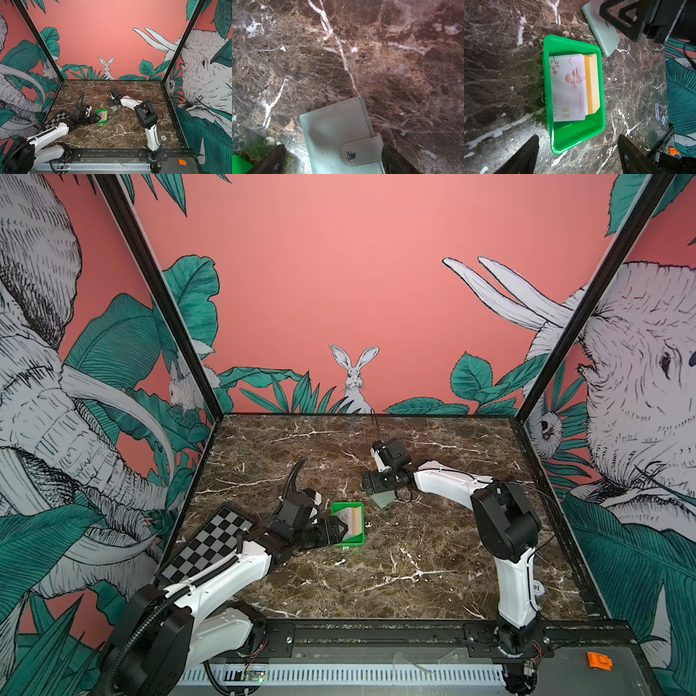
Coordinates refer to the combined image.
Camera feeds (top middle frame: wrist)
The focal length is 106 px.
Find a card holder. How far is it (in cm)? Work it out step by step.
Position in the image: (338, 135)
Edge pixels: (308, 154), (381, 136)
Size in the image = √((381 − 308)² + (154 − 136)²) = 75 px
True size ≈ 8.3 cm
Distance from the camera = focal length × true size ÷ size in the image = 106 × 8.3 ÷ 75 = 11.7 cm
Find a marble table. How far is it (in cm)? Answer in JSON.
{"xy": [330, 57], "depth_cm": 14.0}
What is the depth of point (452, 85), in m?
0.12
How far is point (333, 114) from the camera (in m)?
0.12
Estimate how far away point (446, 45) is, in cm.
11.9
